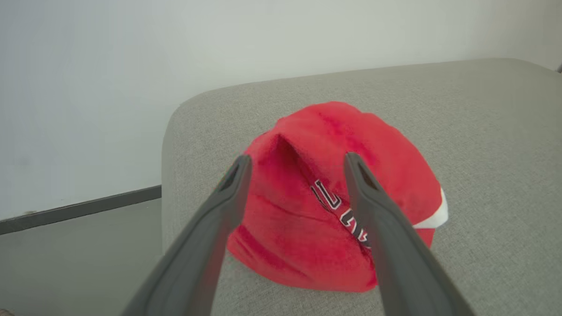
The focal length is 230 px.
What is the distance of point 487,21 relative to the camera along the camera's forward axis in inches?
21.33

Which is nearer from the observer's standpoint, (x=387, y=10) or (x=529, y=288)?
(x=529, y=288)

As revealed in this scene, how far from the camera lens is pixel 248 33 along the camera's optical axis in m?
0.418

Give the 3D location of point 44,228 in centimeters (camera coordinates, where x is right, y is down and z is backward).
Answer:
(-57.6, 17.4, -55.1)

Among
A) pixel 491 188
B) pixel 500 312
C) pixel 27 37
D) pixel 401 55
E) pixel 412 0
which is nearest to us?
pixel 500 312

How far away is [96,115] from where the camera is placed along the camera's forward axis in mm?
455

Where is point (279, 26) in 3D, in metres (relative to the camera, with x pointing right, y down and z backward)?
(-0.002, -0.247, -0.423)

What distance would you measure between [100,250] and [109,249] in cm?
2.0

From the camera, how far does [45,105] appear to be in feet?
1.346

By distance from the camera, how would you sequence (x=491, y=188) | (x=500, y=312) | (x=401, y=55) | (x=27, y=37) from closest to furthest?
1. (x=500, y=312)
2. (x=491, y=188)
3. (x=27, y=37)
4. (x=401, y=55)

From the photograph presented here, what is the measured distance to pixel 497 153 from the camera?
0.275m

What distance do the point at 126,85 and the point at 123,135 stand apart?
0.134 m

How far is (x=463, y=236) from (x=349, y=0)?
42.9cm

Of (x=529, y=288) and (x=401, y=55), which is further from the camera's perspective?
(x=401, y=55)

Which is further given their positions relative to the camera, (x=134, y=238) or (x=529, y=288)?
(x=134, y=238)

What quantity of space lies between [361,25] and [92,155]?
25.88 inches

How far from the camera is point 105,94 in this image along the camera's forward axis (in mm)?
430

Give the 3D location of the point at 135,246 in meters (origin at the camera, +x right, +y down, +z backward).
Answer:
(-0.340, 0.207, -0.545)

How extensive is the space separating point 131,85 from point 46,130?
8.01 inches

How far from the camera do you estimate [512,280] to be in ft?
0.581

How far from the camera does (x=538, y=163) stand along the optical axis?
0.268m

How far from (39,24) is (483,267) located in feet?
2.009

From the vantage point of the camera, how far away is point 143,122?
0.500 m
